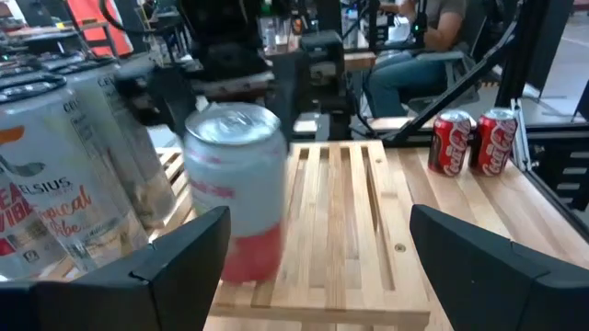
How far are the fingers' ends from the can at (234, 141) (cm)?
8.8
